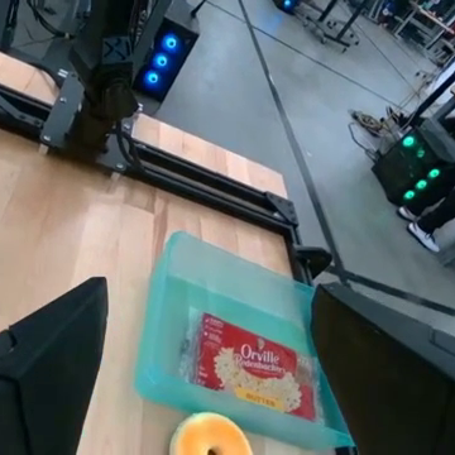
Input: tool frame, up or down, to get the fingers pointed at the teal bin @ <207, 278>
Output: down
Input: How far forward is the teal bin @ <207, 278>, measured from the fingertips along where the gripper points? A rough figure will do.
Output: 38 cm
